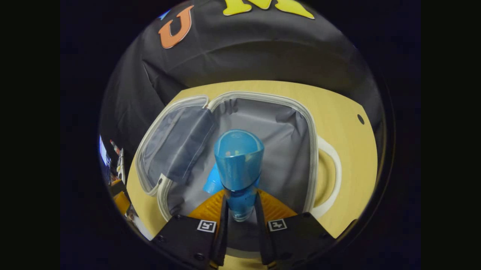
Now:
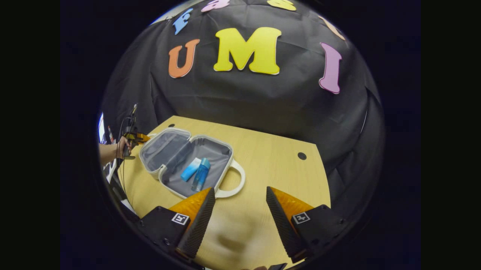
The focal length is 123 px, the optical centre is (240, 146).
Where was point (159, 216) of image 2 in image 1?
on the gripper
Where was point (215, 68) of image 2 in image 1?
[226, 13]
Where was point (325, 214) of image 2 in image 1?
on the gripper
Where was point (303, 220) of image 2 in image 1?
on the gripper
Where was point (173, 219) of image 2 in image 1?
on the gripper
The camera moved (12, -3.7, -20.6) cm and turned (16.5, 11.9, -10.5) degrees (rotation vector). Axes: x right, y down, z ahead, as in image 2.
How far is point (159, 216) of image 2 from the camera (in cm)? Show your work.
Same point in image 1: it moves with the camera, so can't triangulate
Estimated depth: about 6.6 cm
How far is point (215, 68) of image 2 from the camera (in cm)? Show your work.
Same point in image 1: (226, 13)
Lens distortion: too large to triangulate
Estimated depth: about 53.7 cm
